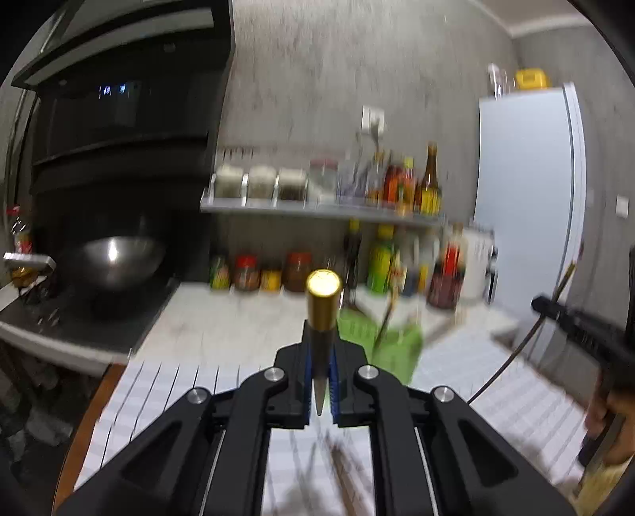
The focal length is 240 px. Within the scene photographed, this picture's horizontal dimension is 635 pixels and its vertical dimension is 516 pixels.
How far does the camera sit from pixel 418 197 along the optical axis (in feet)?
2.488

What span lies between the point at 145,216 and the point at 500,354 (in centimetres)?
113.0

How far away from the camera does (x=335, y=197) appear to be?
2.312 ft

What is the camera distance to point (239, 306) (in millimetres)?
667

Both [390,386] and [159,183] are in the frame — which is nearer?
[390,386]

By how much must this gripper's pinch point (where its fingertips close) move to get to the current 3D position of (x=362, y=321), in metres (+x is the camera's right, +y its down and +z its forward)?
(0.078, 0.057, 0.274)

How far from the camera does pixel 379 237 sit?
0.812 m

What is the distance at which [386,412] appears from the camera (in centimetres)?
6.2

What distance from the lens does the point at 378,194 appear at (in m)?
0.749

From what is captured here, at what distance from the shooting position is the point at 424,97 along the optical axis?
740 mm

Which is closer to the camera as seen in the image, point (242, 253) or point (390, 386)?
point (390, 386)

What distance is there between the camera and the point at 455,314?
72.7 cm

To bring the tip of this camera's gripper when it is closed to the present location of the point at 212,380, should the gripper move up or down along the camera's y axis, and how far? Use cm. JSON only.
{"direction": "down", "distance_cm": 16.5}

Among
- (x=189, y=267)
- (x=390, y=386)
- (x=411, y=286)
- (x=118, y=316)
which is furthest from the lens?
(x=411, y=286)

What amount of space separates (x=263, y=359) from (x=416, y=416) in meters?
0.440

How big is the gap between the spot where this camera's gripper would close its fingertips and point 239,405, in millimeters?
71

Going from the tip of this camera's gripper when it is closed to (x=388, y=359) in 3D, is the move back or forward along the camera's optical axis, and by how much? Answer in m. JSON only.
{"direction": "forward", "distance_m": 0.182}

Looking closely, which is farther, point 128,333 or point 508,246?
point 508,246

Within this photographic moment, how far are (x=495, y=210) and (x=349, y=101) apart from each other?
0.727 metres

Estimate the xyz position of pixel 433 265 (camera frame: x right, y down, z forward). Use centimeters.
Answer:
(42.6, -0.8, 82.6)

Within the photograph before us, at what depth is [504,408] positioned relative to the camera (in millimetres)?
306

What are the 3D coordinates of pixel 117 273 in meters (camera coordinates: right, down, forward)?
(-0.489, 0.015, 0.451)

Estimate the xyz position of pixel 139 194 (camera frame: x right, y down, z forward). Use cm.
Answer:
(-57.5, -23.7, 61.2)

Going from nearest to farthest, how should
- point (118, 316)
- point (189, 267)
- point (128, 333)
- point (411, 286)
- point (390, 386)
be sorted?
1. point (390, 386)
2. point (128, 333)
3. point (118, 316)
4. point (189, 267)
5. point (411, 286)

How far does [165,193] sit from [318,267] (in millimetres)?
570

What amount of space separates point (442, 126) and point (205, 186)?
0.936m

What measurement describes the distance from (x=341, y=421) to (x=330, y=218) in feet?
2.510
